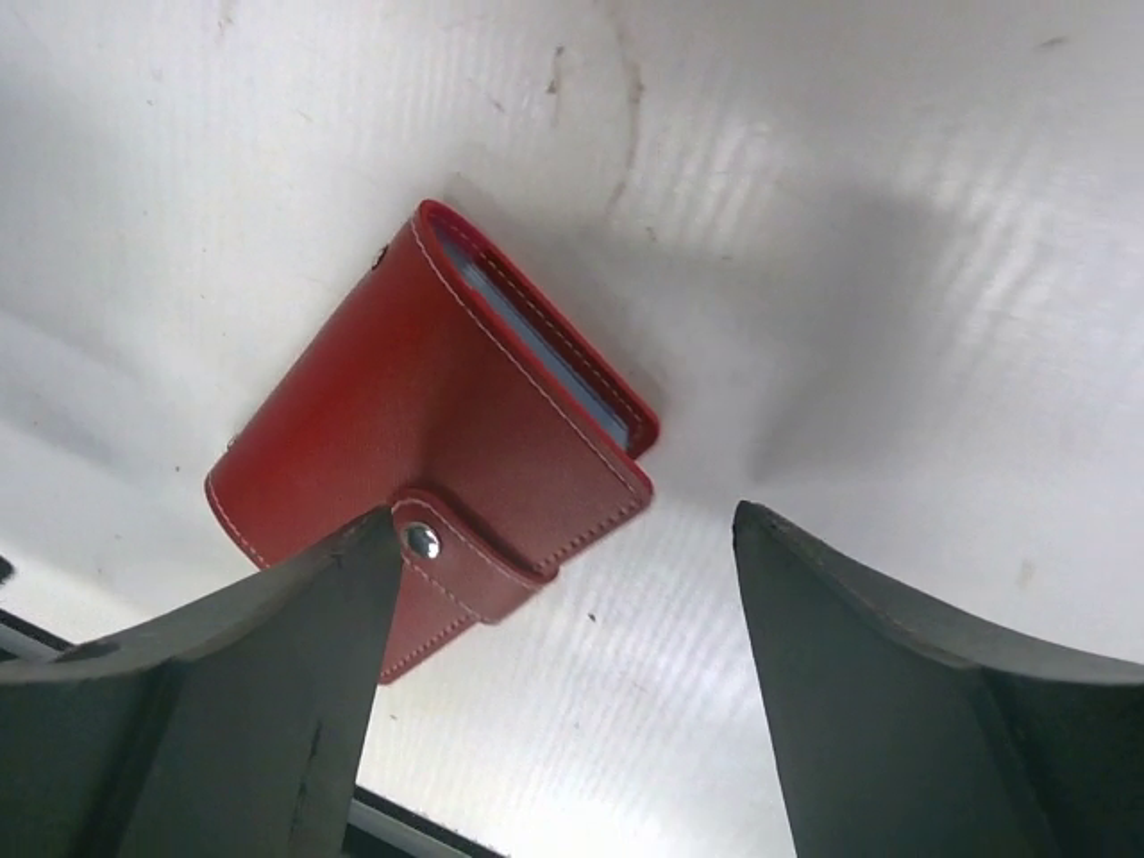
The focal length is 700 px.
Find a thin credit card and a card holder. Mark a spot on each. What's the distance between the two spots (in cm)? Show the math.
Thin credit card: pixel (471, 269), depth ≈ 14.7 cm
Card holder: pixel (419, 406), depth ≈ 15.2 cm
Gap in the image plane ≈ 3.1 cm
Depth gap = 15.2 - 14.7 = 0.5 cm
Total distance = sqrt(gap in the image plane^2 + depth gap^2) = sqrt(3.1^2 + 0.5^2) = 3.1 cm
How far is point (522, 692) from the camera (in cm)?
20.3
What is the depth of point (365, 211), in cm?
16.0
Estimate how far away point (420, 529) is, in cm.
16.0
